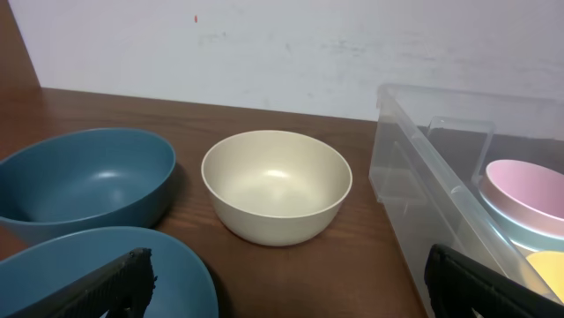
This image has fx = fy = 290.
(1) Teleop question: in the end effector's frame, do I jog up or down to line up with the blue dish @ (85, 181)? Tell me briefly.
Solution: Move the gripper down.
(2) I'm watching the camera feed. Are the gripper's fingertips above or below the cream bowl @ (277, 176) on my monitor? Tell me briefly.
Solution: The gripper's fingertips appear below the cream bowl @ (277, 176) in the shot.
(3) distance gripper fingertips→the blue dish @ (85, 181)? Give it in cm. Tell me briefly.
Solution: Roughly 36.2cm.
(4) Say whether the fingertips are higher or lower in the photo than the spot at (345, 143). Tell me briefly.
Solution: The fingertips are lower in the photo.
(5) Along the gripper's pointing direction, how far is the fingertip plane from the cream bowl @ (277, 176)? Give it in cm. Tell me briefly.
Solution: 27.8cm more.
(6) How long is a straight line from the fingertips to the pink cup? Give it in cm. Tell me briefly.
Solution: I estimate 25.5cm.
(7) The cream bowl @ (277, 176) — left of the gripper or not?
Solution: yes
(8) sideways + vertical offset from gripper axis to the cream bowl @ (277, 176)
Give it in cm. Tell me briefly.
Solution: You'd move 1.0cm to the left and 12.4cm down.
